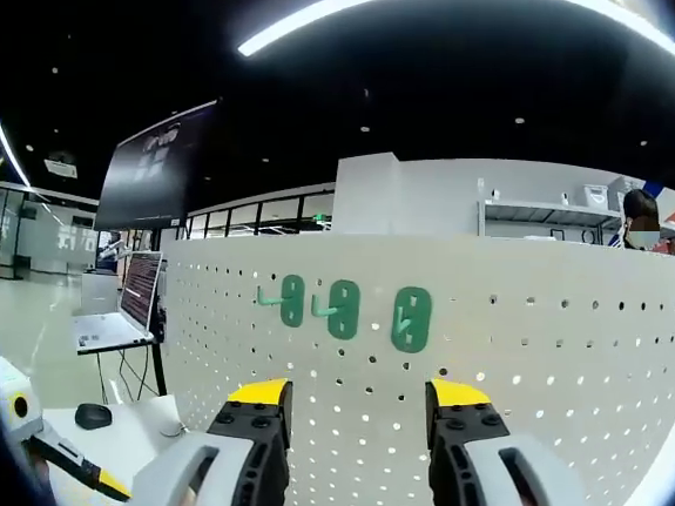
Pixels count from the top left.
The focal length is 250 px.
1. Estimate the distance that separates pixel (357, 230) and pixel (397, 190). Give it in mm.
approximately 656 mm
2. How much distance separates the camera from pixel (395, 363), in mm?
approximately 157 mm
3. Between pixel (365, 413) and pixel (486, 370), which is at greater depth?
pixel (365, 413)
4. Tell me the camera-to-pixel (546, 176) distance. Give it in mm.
approximately 1911 mm
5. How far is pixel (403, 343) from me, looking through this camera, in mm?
approximately 156 mm
